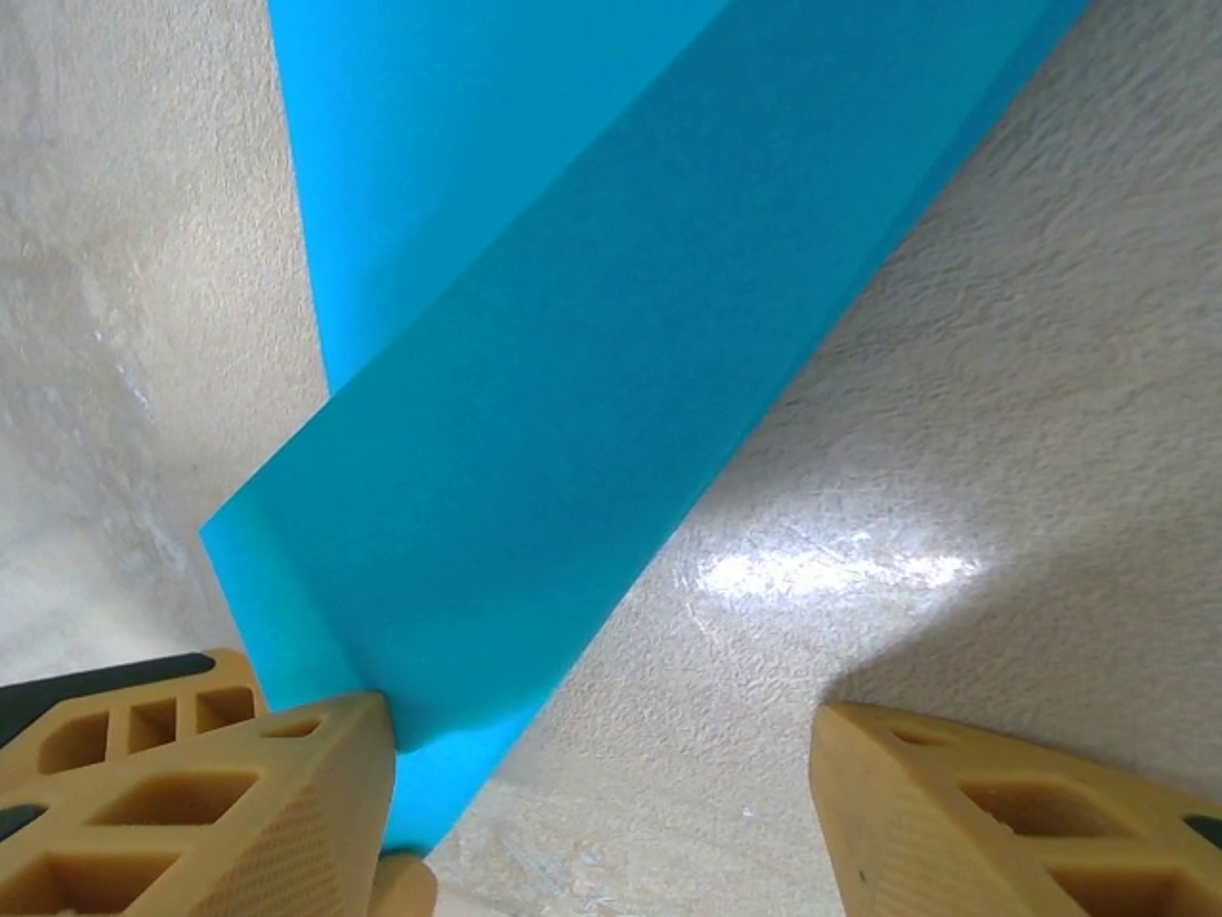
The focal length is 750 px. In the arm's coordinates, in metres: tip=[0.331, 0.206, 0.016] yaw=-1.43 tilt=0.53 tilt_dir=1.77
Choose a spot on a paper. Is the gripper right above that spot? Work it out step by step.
Paper: pixel (575, 383)
Going straight down, the gripper lands at: (652, 670)
Offset right in the image ≈ -0.004 m
Offset up in the image ≈ 0.046 m
Image right, in the arm's axes = (cos(yaw), sin(yaw)) = (cos(-1.43), sin(-1.43)) = (0.140, -0.990)
Image up, in the arm's axes = (-sin(yaw), cos(yaw)) = (0.990, 0.140)
Move = offset right * image right + offset up * image up = -0.004 * (0.140, -0.990) + 0.046 * (0.990, 0.140) = (0.045, 0.010) m
Goal = tip + move = (0.331, 0.206) + (0.045, 0.010) = (0.376, 0.216) m
Length of the move = sqrt(0.045^2 + 0.010^2) = 0.046 m
Lined up (within 0.02 m)? 0.046 >= 0.02, so no
